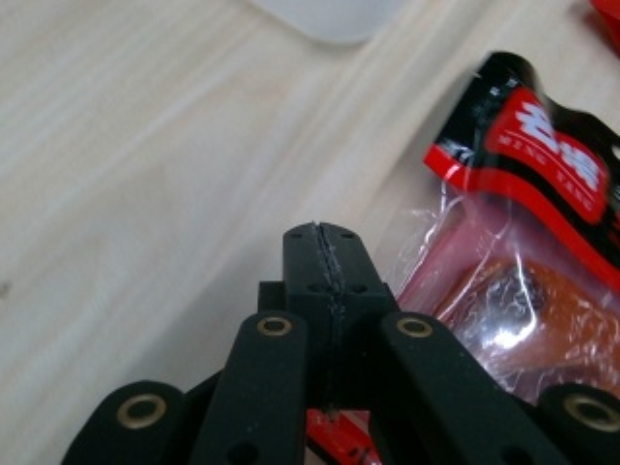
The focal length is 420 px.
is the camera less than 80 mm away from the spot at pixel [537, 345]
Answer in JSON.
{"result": false}
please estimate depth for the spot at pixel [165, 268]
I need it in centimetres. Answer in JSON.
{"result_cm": 12.9}
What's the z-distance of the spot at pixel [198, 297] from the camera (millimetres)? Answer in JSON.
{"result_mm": 127}
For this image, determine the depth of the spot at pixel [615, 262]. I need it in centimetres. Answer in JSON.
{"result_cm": 13.3}
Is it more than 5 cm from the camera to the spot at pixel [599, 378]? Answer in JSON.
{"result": true}
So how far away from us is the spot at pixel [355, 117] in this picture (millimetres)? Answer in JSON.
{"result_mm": 153}
